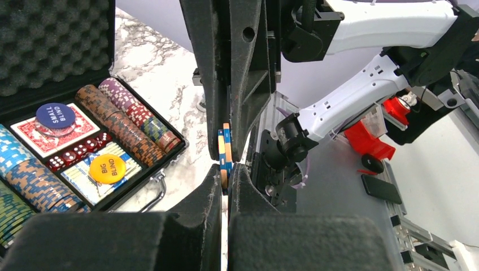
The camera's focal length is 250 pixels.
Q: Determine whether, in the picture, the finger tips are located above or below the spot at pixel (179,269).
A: Above.
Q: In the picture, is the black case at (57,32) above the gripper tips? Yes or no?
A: Yes.
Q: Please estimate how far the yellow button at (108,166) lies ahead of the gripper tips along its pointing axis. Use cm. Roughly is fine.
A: 12
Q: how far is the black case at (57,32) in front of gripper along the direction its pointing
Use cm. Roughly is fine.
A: 27
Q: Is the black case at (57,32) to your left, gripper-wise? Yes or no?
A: Yes.
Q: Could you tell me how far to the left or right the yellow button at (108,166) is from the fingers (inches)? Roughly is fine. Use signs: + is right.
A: -7
